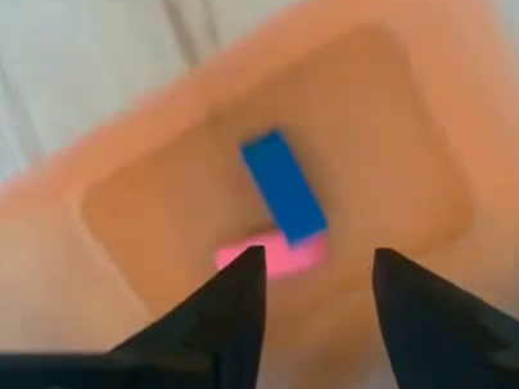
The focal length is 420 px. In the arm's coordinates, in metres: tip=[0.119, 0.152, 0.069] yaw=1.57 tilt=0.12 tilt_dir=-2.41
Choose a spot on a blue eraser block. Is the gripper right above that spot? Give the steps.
Blue eraser block: at (285, 191)
Spot straight below the gripper: (326, 184)
Gap right in the image: about -0.018 m
Gap up in the image: about -0.002 m
Image right, in the arm's axes = (cos(yaw), sin(yaw)) = (cos(1.57), sin(1.57)) = (0.001, 1.000)
Image up, in the arm's axes = (-sin(yaw), cos(yaw)) = (-1.000, 0.001)
Move = gap right * image right + gap up * image up = -0.018 * (0.001, 1.000) + (-0.002) * (-1.000, 0.001) = (0.002, -0.018) m
Goal = tip + move = (0.119, 0.152) + (0.002, -0.018) = (0.121, 0.134) m
Distance to move = sqrt(0.002^2 + (-0.018)^2) = 0.018 m
Lined up (within 0.02 m)? 0.018 < 0.02, so yes
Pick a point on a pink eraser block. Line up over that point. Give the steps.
Pink eraser block: at (289, 258)
Spot straight below the gripper: (326, 184)
Gap right in the image: about -0.017 m
Gap up in the image: about -0.037 m
Image right, in the arm's axes = (cos(yaw), sin(yaw)) = (cos(1.57), sin(1.57)) = (0.001, 1.000)
Image up, in the arm's axes = (-sin(yaw), cos(yaw)) = (-1.000, 0.001)
Move = gap right * image right + gap up * image up = -0.017 * (0.001, 1.000) + (-0.037) * (-1.000, 0.001) = (0.037, -0.017) m
Goal = tip + move = (0.119, 0.152) + (0.037, -0.017) = (0.156, 0.135) m
Distance to move = sqrt(0.037^2 + (-0.017)^2) = 0.041 m
Lined up to begin with (within 0.02 m)? 0.041 >= 0.02, so no
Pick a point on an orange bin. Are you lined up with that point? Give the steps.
Orange bin: at (374, 72)
Spot straight below the gripper: (326, 184)
Gap right in the image: about 0.018 m
Gap up in the image: about 0.048 m
Image right, in the arm's axes = (cos(yaw), sin(yaw)) = (cos(1.57), sin(1.57)) = (0.001, 1.000)
Image up, in the arm's axes = (-sin(yaw), cos(yaw)) = (-1.000, 0.001)
Move = gap right * image right + gap up * image up = 0.018 * (0.001, 1.000) + 0.048 * (-1.000, 0.001) = (-0.048, 0.018) m
Goal = tip + move = (0.119, 0.152) + (-0.048, 0.018) = (0.071, 0.170) m
Distance to move = sqrt((-0.048)^2 + 0.018^2) = 0.051 m
Lined up (within 0.02 m)? 0.051 >= 0.02, so no
